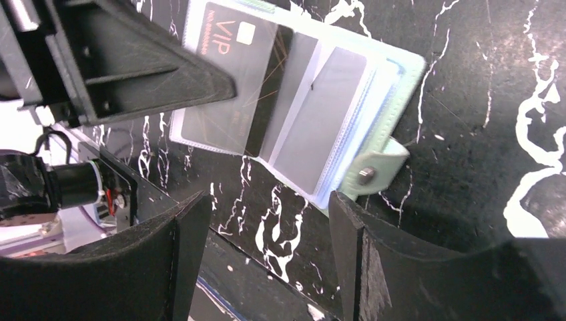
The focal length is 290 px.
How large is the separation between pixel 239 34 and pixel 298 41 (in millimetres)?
40

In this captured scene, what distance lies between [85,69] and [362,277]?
170 millimetres

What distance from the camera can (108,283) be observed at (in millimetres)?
60

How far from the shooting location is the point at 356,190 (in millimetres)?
167

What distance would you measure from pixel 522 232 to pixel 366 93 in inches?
3.79

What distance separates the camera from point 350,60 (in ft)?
0.526

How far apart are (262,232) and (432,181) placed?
134mm

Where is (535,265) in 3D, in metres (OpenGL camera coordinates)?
(0.029, -0.012, -0.033)

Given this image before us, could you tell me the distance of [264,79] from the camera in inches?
7.48

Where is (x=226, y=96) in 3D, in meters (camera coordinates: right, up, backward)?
(-0.035, 0.041, -0.177)

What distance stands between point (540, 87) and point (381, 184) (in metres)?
0.080

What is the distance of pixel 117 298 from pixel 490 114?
0.504 ft

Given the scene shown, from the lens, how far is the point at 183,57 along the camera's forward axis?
166 millimetres

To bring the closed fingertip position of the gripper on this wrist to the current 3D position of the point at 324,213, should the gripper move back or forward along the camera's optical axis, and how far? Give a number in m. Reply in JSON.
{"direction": "forward", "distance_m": 0.040}

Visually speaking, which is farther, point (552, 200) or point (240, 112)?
point (240, 112)

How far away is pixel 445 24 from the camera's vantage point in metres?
0.134

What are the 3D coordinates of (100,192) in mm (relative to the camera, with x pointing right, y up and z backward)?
(-262, -41, -411)

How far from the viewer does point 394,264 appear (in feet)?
0.213

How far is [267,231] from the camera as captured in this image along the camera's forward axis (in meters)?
0.228

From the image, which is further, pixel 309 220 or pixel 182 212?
pixel 309 220

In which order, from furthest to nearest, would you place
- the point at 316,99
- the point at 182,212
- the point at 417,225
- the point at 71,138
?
the point at 71,138 > the point at 316,99 > the point at 417,225 > the point at 182,212

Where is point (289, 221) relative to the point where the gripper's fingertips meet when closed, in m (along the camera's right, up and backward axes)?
(0.012, -0.025, -0.063)

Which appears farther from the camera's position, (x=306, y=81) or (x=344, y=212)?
(x=306, y=81)

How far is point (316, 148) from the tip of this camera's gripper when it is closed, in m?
0.049

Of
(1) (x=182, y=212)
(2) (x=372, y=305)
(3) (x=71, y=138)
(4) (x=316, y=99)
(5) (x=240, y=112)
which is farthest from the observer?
(3) (x=71, y=138)

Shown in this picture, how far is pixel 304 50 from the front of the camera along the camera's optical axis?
0.177m

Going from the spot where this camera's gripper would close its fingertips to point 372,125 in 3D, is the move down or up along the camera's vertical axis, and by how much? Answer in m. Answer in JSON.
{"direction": "up", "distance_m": 0.038}
